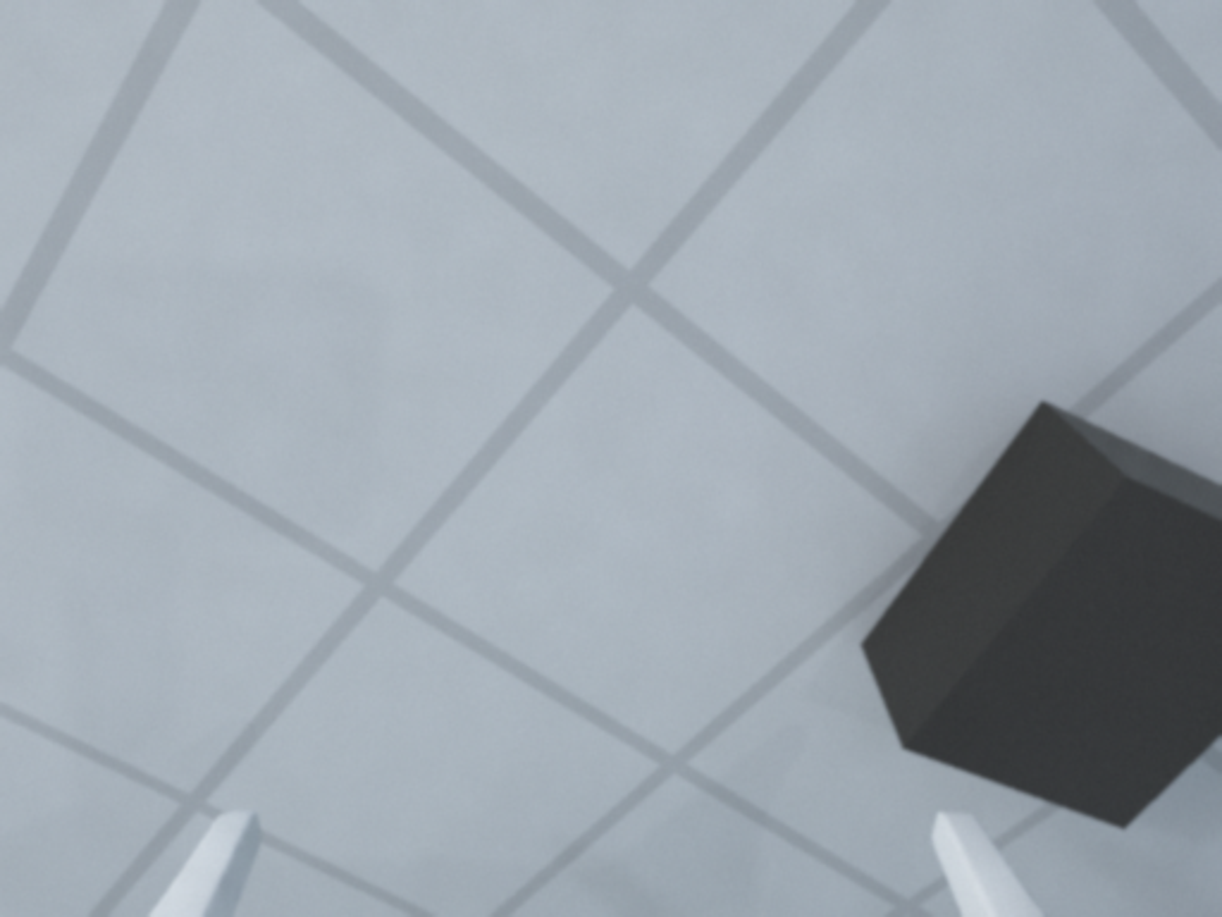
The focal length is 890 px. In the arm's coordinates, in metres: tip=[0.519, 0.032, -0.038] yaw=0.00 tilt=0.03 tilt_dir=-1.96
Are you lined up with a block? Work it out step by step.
Block: pixel (1065, 624)
Spot straight below the gripper: (601, 661)
Error right in the image ≈ 0.056 m
Error up in the image ≈ 0.025 m
Image right, in the arm's axes = (cos(yaw), sin(yaw)) = (cos(0.00), sin(0.00)) = (1.000, 0.000)
Image up, in the arm's axes = (-sin(yaw), cos(yaw)) = (0.000, 1.000)
Move = error right × image right + error up × image up = 0.056 × (1.000, 0.000) + 0.025 × (0.000, 1.000) = (0.056, 0.025) m
Goal = tip + move = (0.519, 0.032) + (0.056, 0.025) = (0.575, 0.057) m
Distance to move = √(0.056² + 0.025²) = 0.061 m
Lined up (within 0.02 m)? 0.061 ≥ 0.02, so no
